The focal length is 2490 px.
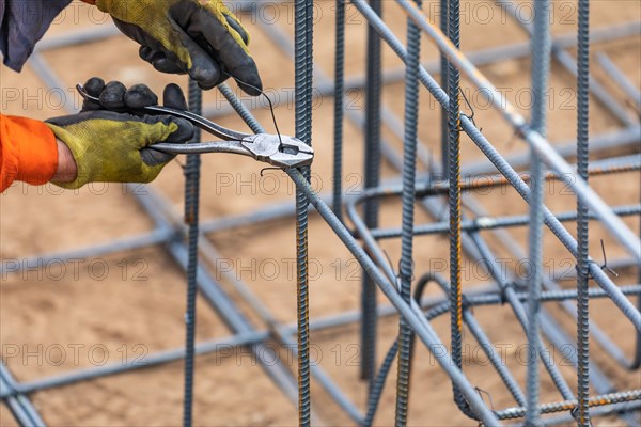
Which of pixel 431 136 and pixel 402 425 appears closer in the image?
pixel 402 425

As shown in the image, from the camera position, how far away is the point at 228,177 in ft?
36.8

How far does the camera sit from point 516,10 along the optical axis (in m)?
12.2

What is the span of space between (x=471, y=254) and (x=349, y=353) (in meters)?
1.15

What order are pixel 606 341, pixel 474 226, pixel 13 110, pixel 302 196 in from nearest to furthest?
pixel 302 196
pixel 474 226
pixel 606 341
pixel 13 110

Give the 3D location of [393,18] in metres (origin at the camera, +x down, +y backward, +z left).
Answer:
(-1.07, -13.69, -0.40)

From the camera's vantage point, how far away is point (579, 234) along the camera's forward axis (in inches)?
223

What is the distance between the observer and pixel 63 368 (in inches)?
361

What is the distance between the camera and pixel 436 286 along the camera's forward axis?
34.1ft

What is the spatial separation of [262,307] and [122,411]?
1135mm

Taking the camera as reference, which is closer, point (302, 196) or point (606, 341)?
point (302, 196)

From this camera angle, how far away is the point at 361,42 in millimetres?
13273

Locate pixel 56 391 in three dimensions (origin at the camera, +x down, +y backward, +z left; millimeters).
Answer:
(639, -8922, 949)

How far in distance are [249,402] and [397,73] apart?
157 inches

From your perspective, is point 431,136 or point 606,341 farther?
point 431,136

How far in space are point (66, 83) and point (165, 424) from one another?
389 centimetres

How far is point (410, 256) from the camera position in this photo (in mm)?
5609

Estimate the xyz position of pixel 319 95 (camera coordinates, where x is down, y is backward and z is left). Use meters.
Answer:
(-0.58, -12.17, 0.00)

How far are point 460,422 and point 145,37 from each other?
10.1 ft

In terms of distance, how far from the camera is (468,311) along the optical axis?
7.58 meters

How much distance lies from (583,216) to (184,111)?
1.11 m

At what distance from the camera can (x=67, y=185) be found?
19.9 ft

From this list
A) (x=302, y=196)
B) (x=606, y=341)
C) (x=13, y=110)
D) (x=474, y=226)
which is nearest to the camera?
(x=302, y=196)
